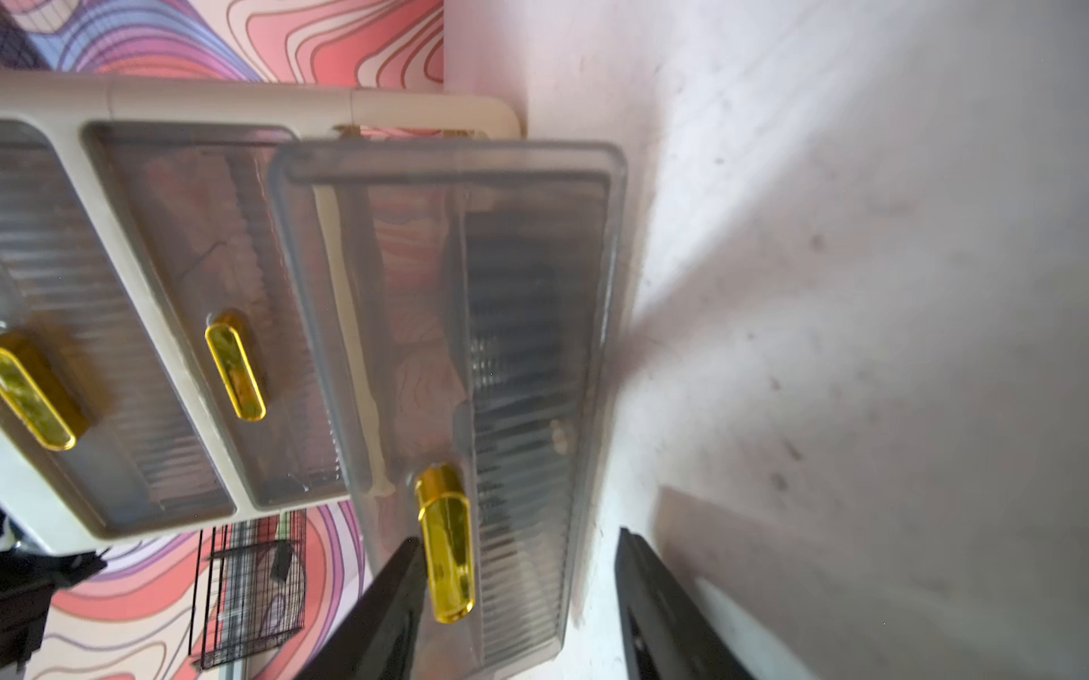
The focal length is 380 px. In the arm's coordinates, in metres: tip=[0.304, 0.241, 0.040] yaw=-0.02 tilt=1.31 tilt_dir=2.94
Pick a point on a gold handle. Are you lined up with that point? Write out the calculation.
Gold handle: pixel (224, 334)
Going straight down, the gripper lands at: (660, 527)
Error right in the picture ≈ -0.126 m
Error up in the picture ≈ 0.026 m
Picture right, in the arm's axes = (cos(yaw), sin(yaw)) = (cos(-0.02), sin(-0.02)) = (1.000, -0.020)
Picture up, in the arm's axes = (-sin(yaw), cos(yaw)) = (0.020, 1.000)
Move = error right × picture right + error up × picture up = -0.126 × (1.000, -0.020) + 0.026 × (0.020, 1.000) = (-0.125, 0.029) m
Goal = tip + move = (0.304, 0.241) + (-0.125, 0.029) = (0.179, 0.270) m
Distance to move = √((-0.125)² + 0.029²) = 0.128 m
Lined up (within 0.02 m)? 0.128 ≥ 0.02, so no
